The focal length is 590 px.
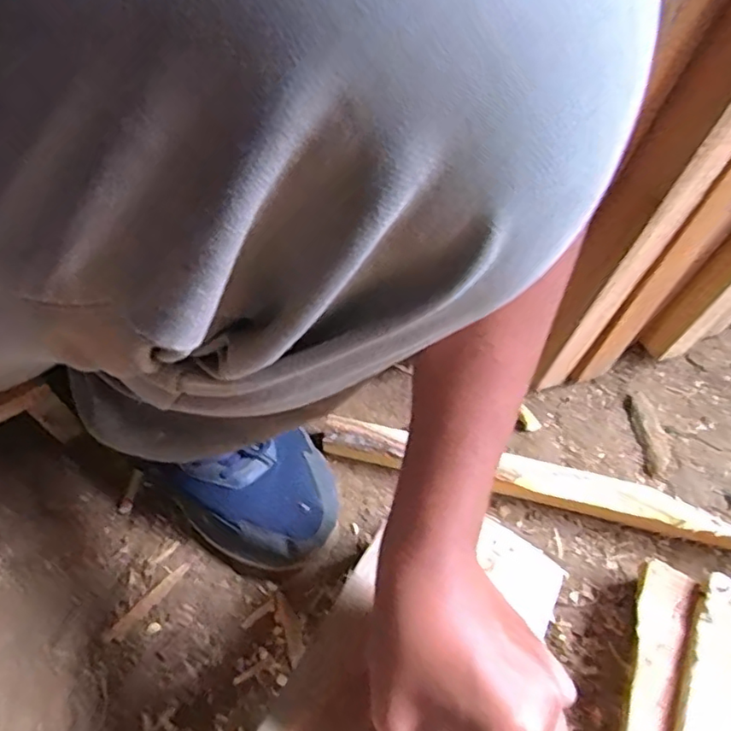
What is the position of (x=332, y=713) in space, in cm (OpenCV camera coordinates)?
(-2.4, 25.2, 43.1)

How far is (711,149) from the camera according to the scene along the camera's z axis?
0.358 meters

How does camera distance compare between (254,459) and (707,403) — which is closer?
(254,459)

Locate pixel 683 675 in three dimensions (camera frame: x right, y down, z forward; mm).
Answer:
(217, 212, 407)

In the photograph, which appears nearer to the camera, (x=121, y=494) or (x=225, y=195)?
(x=225, y=195)

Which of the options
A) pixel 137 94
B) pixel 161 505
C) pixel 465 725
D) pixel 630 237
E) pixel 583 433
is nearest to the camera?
pixel 137 94

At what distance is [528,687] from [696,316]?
39.1cm

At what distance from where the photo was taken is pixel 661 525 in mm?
483

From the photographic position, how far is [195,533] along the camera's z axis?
1.609 feet

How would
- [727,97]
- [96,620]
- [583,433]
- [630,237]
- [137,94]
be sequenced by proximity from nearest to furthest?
[137,94] → [727,97] → [630,237] → [96,620] → [583,433]

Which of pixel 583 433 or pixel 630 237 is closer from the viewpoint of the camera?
pixel 630 237

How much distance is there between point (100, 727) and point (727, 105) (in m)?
0.568

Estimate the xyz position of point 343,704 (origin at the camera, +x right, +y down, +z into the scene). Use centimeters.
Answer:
(-1.6, 24.7, 43.4)

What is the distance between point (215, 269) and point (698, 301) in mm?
520

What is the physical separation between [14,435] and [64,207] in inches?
19.12

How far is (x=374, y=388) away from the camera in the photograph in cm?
57.0

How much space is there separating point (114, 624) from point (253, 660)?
0.110 metres

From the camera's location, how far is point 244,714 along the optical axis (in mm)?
432

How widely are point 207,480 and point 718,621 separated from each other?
0.384 m

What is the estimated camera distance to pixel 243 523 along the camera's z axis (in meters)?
0.456

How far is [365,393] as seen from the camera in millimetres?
567

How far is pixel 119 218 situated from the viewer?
11.1cm

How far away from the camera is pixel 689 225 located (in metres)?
0.422
